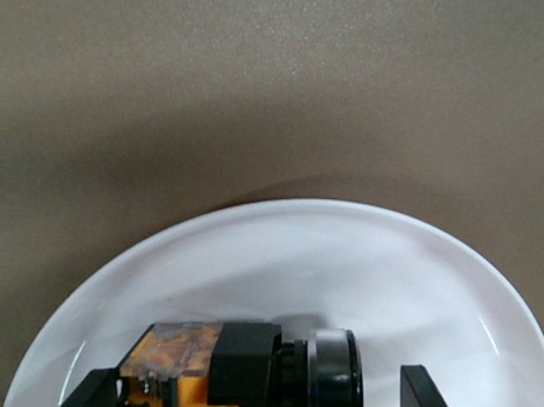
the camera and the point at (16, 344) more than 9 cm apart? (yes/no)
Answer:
Yes
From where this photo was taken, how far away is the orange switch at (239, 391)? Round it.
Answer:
13 cm
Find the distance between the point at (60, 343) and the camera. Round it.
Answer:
15 cm
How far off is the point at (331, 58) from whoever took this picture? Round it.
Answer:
15 cm
